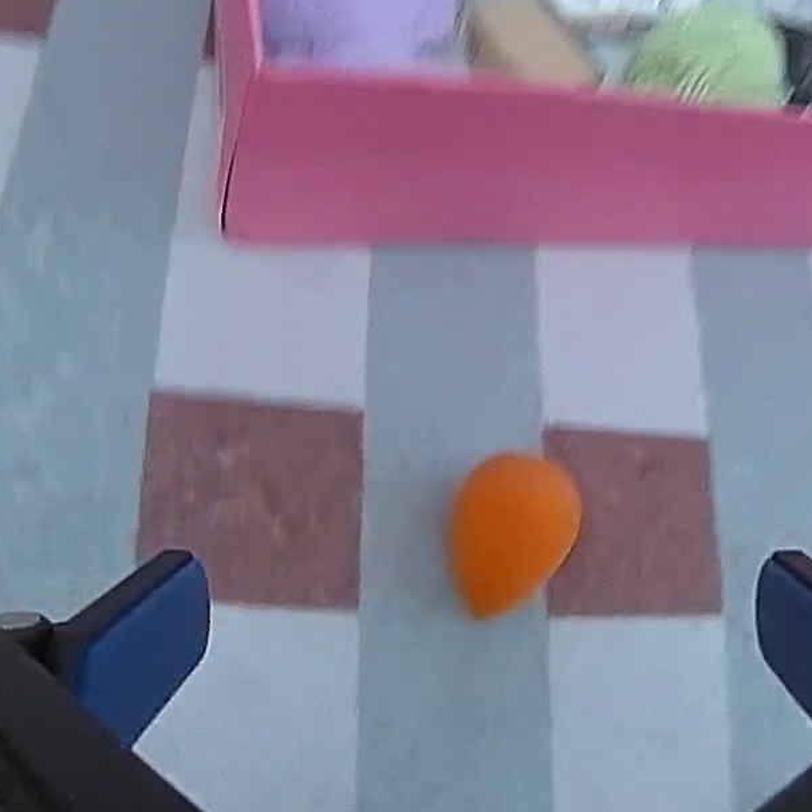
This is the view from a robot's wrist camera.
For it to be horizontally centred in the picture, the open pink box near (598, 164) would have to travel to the left.
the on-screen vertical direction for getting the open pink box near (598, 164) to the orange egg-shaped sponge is down
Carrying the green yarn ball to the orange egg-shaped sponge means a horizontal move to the left in the frame.
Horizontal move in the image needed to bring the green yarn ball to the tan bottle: left.
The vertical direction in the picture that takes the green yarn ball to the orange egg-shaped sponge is down.
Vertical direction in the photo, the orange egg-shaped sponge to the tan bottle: up.
